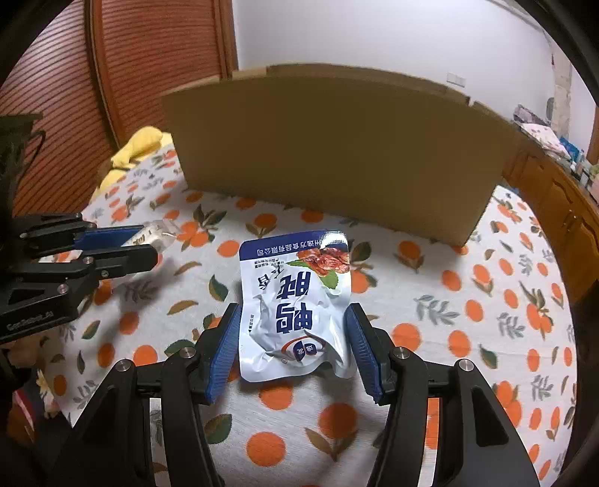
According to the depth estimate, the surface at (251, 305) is 121 mm from the camera.
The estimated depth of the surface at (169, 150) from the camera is 370 mm.
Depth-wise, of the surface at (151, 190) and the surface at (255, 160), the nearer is the surface at (255, 160).
